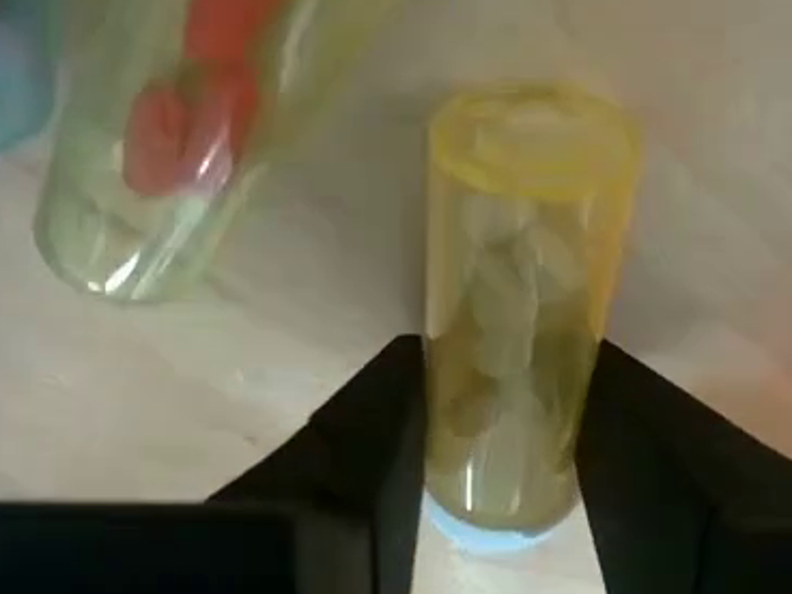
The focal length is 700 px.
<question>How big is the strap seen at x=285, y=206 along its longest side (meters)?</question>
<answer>I don't see any strap in this image.</answer>
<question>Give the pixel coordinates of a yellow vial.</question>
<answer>x=513, y=283</answer>
